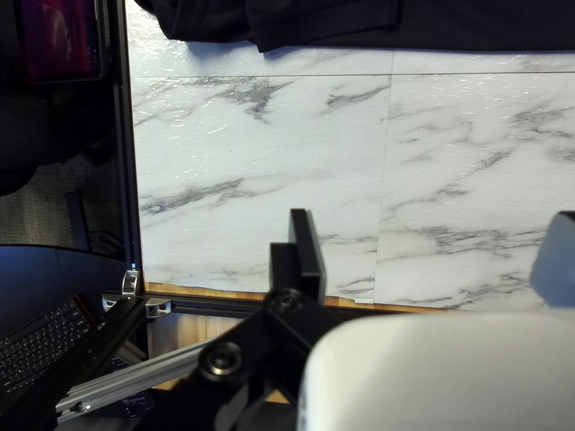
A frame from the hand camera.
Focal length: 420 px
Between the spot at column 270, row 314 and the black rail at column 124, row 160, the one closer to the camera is the spot at column 270, row 314.
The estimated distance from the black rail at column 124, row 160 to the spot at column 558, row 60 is 50.0 cm.
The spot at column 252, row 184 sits 51.9 cm from the camera.
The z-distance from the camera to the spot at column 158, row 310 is 55.2 cm.
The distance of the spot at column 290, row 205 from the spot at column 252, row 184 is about 5.3 cm.
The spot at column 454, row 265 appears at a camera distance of 52.3 cm.
